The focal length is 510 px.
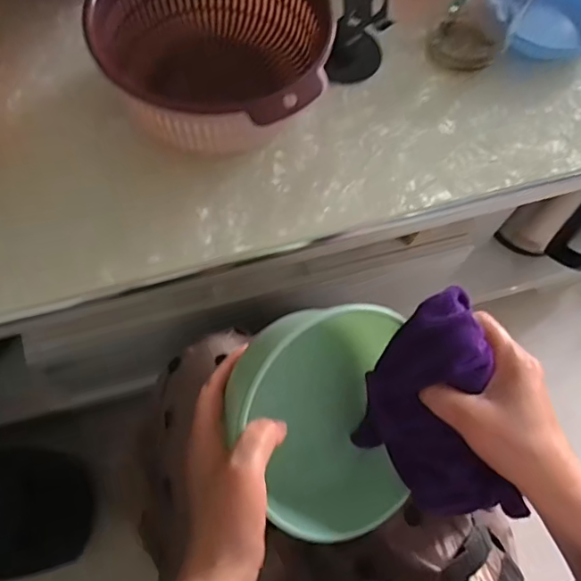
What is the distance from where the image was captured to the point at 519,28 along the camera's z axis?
0.520 meters

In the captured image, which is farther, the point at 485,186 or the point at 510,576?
the point at 485,186

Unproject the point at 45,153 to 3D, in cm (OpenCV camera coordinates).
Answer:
(-22.8, -12.7, 47.1)

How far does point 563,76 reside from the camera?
550 mm

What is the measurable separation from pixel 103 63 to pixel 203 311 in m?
0.283

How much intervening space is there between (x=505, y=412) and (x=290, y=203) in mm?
251

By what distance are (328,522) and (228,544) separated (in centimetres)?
16.5

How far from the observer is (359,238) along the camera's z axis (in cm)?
59.8

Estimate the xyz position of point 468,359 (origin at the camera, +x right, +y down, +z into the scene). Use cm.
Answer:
(11.8, 4.6, 33.8)

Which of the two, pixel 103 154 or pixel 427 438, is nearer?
pixel 427 438

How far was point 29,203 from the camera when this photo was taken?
450 mm

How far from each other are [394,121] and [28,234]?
36.0 cm

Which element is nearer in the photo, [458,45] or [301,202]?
[301,202]

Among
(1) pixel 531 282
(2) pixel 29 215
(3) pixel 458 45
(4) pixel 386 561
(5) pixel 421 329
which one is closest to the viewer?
(5) pixel 421 329

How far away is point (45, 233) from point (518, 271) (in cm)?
83.9

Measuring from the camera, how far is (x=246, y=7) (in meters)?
0.523

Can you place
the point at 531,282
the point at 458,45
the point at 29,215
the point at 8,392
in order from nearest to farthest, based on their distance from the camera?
the point at 29,215
the point at 458,45
the point at 8,392
the point at 531,282

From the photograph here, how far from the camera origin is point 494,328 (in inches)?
14.02

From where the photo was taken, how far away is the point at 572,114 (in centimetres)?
52.6

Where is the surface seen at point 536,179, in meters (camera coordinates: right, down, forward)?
(0.238, -0.106, 0.500)

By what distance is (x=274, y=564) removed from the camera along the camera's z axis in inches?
15.97

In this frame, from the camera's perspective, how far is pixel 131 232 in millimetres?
448

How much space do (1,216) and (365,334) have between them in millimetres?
331
